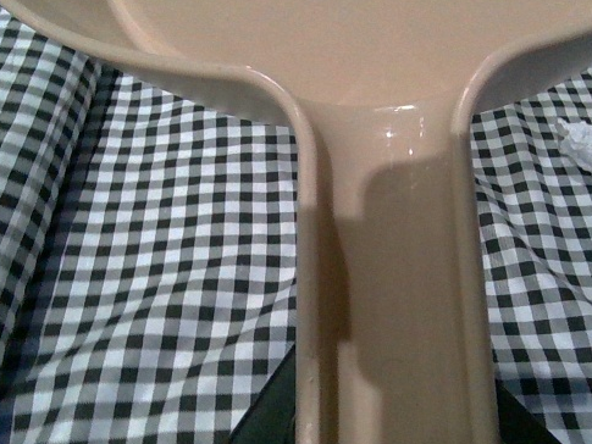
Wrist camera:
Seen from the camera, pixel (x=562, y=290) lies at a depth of 12.4in.
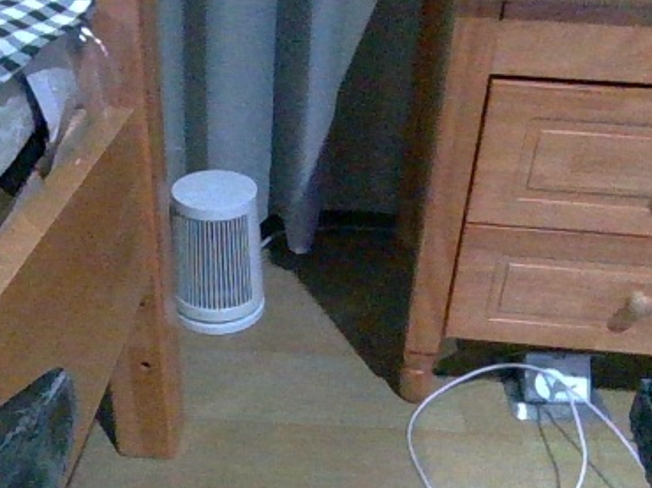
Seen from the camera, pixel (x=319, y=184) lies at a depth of 42.0in.
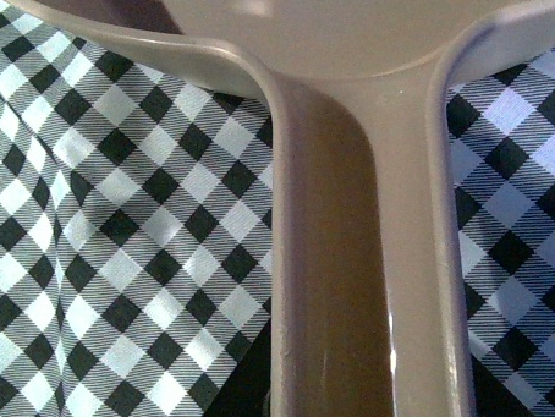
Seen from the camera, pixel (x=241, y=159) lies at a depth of 6.2in.
